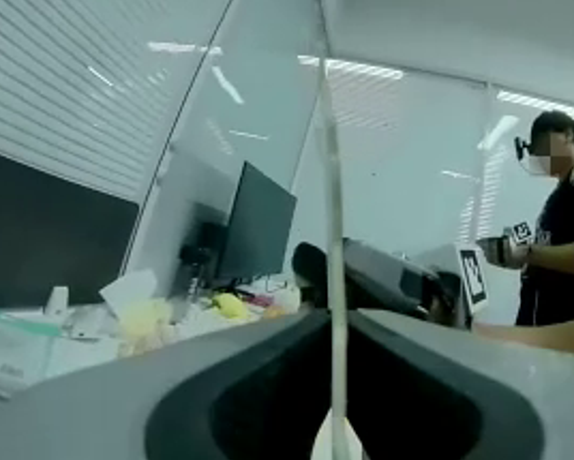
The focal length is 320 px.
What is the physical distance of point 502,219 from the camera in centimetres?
177.2

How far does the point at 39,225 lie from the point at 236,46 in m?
0.812

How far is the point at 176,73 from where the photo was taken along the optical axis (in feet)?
2.495

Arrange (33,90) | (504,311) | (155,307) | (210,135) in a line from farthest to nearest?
(504,311)
(210,135)
(155,307)
(33,90)

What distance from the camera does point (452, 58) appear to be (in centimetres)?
190.3

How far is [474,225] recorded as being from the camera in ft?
5.944

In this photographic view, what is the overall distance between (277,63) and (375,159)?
0.955 m

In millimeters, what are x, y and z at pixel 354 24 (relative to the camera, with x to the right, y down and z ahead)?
(486, -1541, 2066)

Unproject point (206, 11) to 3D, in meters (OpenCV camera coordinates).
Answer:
(-0.246, -0.600, 0.772)

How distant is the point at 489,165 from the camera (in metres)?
1.807

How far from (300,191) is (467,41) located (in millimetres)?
1695

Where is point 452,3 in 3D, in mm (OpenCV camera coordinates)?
(1301, -1767, 1924)

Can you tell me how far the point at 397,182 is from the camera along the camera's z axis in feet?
6.353

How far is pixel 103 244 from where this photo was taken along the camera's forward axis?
66.5cm

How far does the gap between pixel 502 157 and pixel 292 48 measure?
1512 mm

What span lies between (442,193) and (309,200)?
847mm

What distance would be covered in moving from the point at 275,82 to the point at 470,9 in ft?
6.216

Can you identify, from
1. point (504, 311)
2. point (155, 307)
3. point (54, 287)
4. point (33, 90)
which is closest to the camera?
point (33, 90)

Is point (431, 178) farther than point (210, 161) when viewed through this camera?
Yes

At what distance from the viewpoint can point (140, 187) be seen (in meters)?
0.778

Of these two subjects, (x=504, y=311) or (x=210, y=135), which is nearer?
(x=210, y=135)

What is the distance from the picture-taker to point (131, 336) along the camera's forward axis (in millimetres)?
597

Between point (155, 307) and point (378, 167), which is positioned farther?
point (378, 167)
